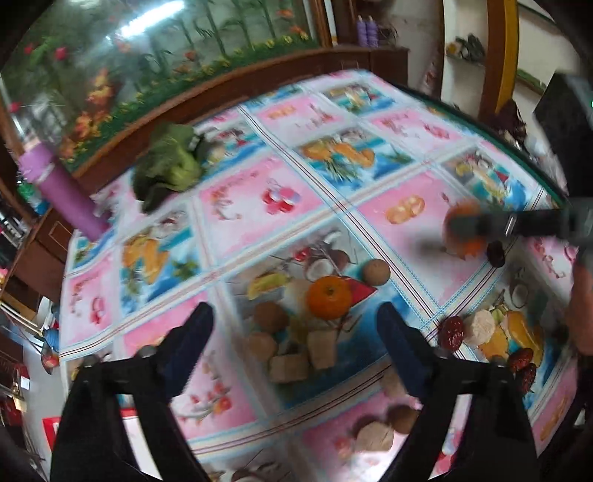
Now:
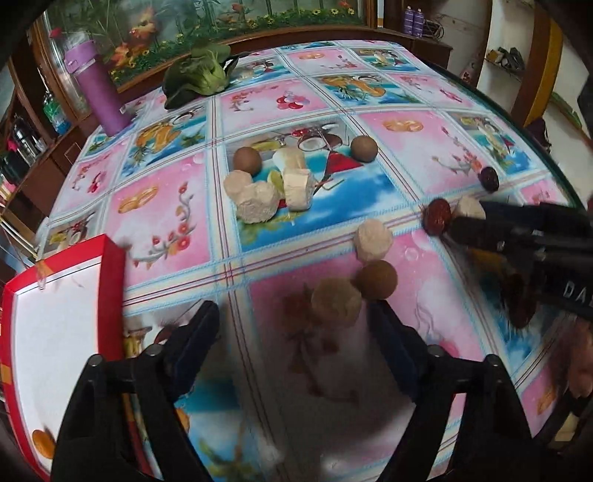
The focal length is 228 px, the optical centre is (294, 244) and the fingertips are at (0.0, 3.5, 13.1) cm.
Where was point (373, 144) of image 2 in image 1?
[386, 267]
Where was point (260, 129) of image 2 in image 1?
[258, 253]
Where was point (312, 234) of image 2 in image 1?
[344, 382]
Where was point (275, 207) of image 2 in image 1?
[306, 370]
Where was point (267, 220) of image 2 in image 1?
[301, 379]
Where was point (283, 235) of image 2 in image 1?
[318, 389]
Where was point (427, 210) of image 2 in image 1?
[441, 327]
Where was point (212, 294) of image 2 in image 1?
[270, 445]
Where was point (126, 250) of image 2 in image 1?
[168, 405]
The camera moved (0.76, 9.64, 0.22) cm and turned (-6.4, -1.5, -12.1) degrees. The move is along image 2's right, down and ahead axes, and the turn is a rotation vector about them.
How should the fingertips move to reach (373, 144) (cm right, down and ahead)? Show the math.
In image 1: (386, 267)
Lens distortion: too large to triangulate
Depth by eye ~ 16.4 cm
Right of the camera ~ 6.4 cm
Down from the camera ~ -8.0 cm
Offset = (right, down, depth) - fingertips = (6.4, -8.0, 16.4) - (0.0, 3.5, 13.1) = (6.4, -11.5, 3.3) cm
Between the fingers? no
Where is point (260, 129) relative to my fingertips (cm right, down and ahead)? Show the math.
In image 1: (258, 253)
Lens distortion: too large to triangulate
Depth by eye ~ 21.4 cm
Right of the camera ~ -3.5 cm
Down from the camera ~ -12.0 cm
Offset = (right, down, depth) - fingertips = (-3.5, -12.0, 21.4) - (0.0, 3.5, 13.1) = (-3.5, -15.5, 8.3) cm
Between the fingers? no
